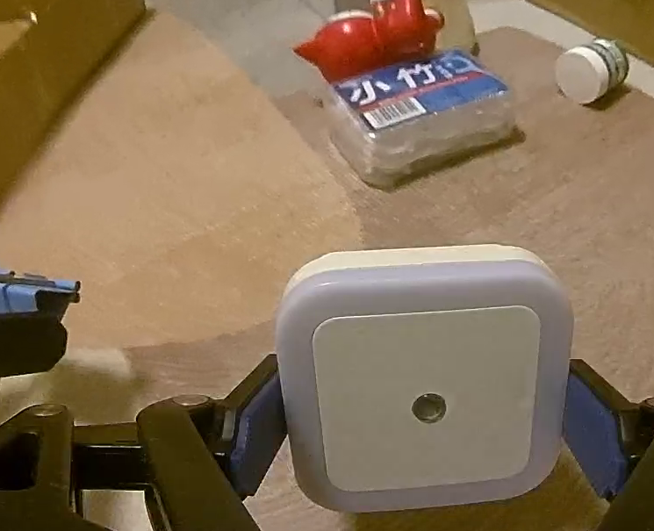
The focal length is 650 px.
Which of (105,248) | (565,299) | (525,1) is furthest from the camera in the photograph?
(525,1)

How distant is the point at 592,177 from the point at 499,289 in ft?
0.677

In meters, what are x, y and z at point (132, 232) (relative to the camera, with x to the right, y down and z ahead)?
(-0.092, -0.014, 0.299)

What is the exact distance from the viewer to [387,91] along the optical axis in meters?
0.302

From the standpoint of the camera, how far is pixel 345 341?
0.382 feet

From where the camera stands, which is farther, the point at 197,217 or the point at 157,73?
the point at 157,73

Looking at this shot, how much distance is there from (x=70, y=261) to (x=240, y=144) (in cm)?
10.8

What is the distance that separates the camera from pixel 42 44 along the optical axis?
0.350 metres

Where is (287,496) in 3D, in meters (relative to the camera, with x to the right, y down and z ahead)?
(-0.014, 0.075, 0.206)

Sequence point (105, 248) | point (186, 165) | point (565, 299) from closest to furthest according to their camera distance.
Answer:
point (565, 299) → point (105, 248) → point (186, 165)

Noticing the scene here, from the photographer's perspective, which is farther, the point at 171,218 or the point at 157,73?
the point at 157,73

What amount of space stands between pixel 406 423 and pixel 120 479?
5.4 centimetres

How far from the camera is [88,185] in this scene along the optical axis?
1.073 ft

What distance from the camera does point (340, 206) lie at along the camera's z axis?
11.67 inches

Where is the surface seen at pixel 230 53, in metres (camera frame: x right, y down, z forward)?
(-0.065, -0.135, 0.407)

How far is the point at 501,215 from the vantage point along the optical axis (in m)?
0.281

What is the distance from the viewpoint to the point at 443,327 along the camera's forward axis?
0.376 ft

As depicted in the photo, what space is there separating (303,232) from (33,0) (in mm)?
363

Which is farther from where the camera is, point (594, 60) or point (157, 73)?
point (157, 73)

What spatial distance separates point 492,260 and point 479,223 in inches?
6.68

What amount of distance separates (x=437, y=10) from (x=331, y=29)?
73 mm

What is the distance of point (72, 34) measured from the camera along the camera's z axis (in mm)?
379

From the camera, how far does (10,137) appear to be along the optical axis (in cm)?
33.4
